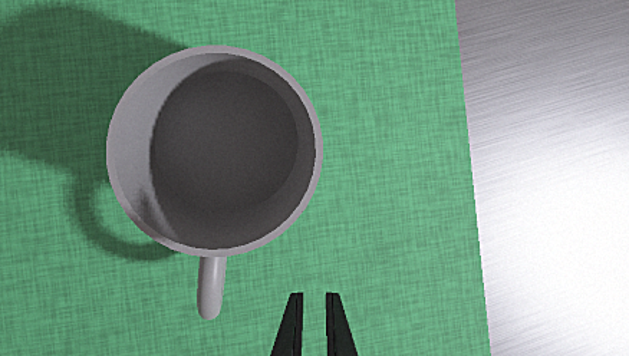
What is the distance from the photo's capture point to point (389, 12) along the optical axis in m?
0.26

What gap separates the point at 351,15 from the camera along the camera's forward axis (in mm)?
261

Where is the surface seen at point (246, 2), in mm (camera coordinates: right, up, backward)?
(-38, 99, -253)

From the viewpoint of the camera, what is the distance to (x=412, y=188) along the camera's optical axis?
10.98 inches

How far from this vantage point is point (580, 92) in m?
0.29

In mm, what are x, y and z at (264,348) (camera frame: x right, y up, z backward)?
(-28, -94, -279)

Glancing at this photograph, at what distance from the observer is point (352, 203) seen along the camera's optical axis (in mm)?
275

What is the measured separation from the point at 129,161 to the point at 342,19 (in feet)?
0.46

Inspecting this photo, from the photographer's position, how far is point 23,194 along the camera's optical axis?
0.25m

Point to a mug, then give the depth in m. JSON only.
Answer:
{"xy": [214, 157], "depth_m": 0.257}

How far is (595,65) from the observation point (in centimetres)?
28.5

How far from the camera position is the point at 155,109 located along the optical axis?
0.23 m
